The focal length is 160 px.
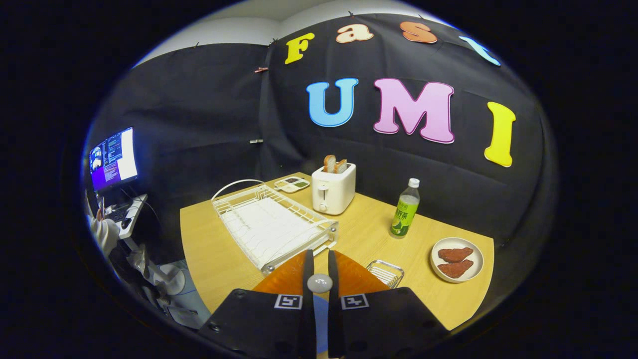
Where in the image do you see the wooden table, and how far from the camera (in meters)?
(209, 249), 0.374 meters

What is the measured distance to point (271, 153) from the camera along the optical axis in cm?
112.2

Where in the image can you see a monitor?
[113,158]

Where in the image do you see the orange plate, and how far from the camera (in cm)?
[361, 274], 9.3 cm

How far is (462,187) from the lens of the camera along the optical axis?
49.1 centimetres

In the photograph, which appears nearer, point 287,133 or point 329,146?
point 329,146

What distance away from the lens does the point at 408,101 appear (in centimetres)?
51.5

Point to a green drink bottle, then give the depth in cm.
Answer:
(404,208), 39.9 cm

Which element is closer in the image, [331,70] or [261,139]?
[331,70]

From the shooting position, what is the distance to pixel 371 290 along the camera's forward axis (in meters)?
0.072

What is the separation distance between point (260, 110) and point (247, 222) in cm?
98.0

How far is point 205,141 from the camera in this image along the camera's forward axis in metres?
0.778

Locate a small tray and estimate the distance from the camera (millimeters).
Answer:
(292,184), 814 millimeters

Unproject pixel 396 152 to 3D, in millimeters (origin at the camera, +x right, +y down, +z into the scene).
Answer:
(310, -163, 635)

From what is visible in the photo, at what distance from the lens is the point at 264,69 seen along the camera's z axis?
3.025 ft

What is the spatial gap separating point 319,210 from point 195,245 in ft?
1.535

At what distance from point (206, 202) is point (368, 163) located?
80.7cm

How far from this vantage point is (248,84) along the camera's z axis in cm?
89.7

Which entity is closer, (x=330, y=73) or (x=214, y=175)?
(x=330, y=73)

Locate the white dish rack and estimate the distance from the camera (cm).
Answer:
[271, 227], 50.0 cm

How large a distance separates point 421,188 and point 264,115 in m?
1.137

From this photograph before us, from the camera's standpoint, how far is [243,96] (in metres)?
0.902

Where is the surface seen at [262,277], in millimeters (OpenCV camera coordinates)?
(-144, 248, 308)
